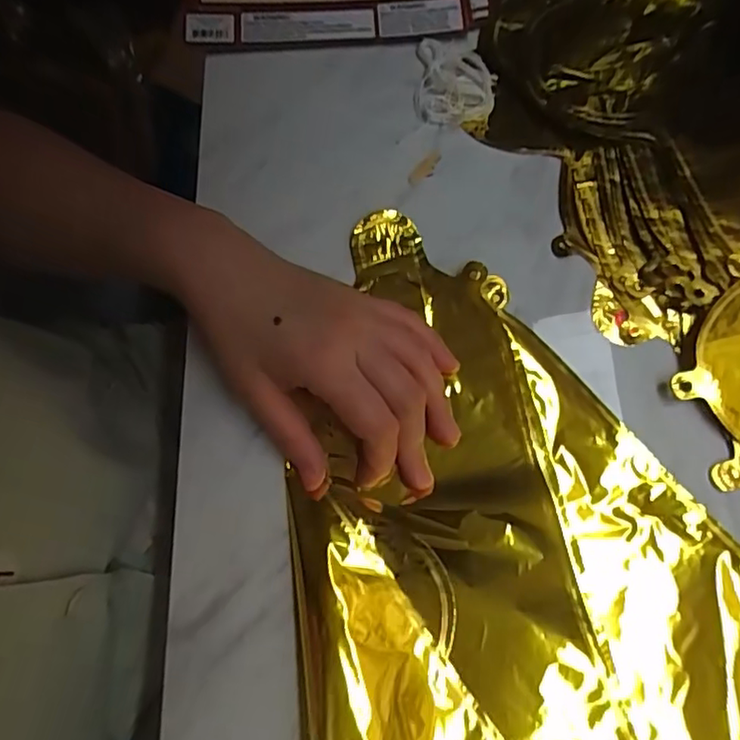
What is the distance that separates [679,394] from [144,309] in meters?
0.47

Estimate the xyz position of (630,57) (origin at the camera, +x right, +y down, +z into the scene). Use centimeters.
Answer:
(17.2, -20.6, 39.2)

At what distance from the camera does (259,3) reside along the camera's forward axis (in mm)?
409

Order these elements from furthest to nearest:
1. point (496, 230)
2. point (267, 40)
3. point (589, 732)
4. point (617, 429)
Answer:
point (267, 40) → point (496, 230) → point (617, 429) → point (589, 732)

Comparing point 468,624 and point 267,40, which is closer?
point 468,624

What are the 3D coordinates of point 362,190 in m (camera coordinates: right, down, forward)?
(-0.005, -0.116, 0.385)

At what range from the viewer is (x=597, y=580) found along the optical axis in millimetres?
308

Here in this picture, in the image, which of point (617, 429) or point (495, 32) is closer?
point (617, 429)

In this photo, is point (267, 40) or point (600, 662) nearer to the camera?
point (600, 662)

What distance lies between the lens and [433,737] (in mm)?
280

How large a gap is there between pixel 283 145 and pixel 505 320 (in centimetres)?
18.7

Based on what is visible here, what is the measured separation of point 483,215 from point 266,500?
21.6 cm

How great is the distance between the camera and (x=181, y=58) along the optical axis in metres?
0.78

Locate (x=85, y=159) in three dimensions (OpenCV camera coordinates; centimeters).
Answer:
(-16.9, -12.5, 35.2)

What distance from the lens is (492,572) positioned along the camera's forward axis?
0.31 metres

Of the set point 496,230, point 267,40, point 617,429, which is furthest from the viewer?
point 267,40

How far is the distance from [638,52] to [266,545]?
1.276 ft

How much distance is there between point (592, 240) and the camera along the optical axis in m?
0.37

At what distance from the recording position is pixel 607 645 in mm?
298

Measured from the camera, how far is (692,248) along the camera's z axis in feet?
1.15

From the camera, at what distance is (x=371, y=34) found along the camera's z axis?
0.41m

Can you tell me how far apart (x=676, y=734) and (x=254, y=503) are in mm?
237

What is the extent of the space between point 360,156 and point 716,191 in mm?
221
